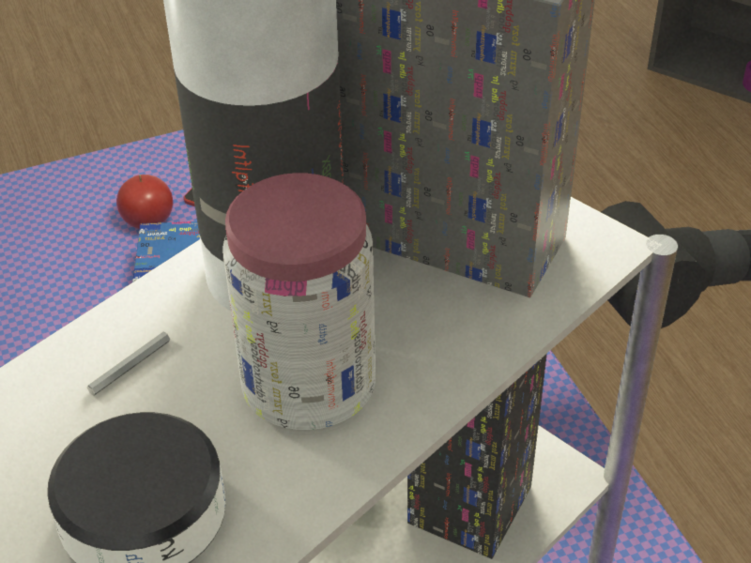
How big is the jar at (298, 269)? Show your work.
Real span ≈ 13.8 cm
Opposite edges: (295, 173), (304, 429)
Span in the image = sqrt((304 - 295)^2 + (429 - 173)^2) = 256 px
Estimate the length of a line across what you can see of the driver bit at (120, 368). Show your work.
Real span ≈ 5.7 cm
Opposite edges: (89, 391), (168, 335)
Span in the image = sqrt((168 - 89)^2 + (391 - 335)^2) = 97 px
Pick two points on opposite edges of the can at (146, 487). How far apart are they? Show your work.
Real span ≈ 8.5 cm
Opposite edges: (48, 487), (223, 487)
Span in the image = 223 - 48 = 175 px
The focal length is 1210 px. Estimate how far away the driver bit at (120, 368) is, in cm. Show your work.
Distance from the camera = focal length * real span / span in the image = 1210 * 5.7 / 97 = 71.1 cm
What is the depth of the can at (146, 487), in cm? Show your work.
Distance from the camera = focal length * real span / span in the image = 1210 * 8.5 / 175 = 58.8 cm
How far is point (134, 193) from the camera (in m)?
1.486
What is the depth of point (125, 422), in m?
0.622
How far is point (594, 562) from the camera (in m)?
0.997
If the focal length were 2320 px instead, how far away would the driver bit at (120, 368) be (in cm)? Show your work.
Distance from the camera = focal length * real span / span in the image = 2320 * 5.7 / 97 = 136.3 cm
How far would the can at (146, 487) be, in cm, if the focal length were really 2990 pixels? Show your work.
Distance from the camera = focal length * real span / span in the image = 2990 * 8.5 / 175 = 145.2 cm
